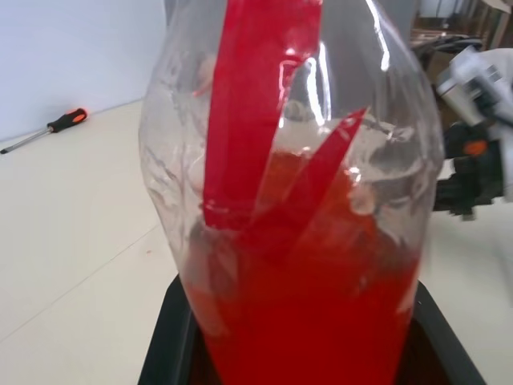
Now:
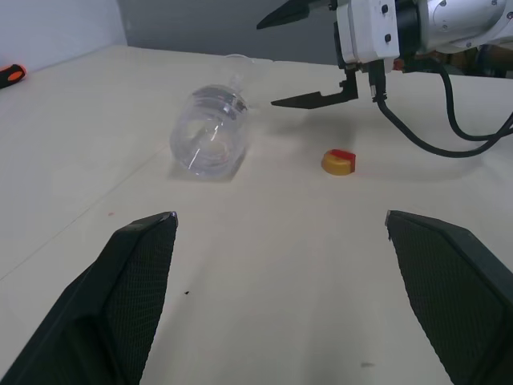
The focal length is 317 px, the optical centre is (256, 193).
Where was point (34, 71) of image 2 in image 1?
[94, 113]
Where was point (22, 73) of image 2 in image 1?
[84, 115]
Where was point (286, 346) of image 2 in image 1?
out of view
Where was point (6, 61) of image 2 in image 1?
[74, 105]
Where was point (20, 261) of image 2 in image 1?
[67, 287]
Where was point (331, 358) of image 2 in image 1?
out of view
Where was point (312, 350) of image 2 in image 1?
out of view
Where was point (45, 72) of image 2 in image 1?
[103, 114]
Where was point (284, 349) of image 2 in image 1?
out of view
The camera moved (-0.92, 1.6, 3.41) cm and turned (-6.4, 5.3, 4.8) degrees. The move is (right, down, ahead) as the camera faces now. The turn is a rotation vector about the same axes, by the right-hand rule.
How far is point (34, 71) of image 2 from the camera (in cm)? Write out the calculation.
In image 1: (94, 113)
Lens distortion: too large to triangulate
Estimated depth ~ 57.9 cm
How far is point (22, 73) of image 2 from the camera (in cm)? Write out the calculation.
In image 1: (84, 115)
Lens distortion: too large to triangulate
Estimated depth ~ 53.7 cm
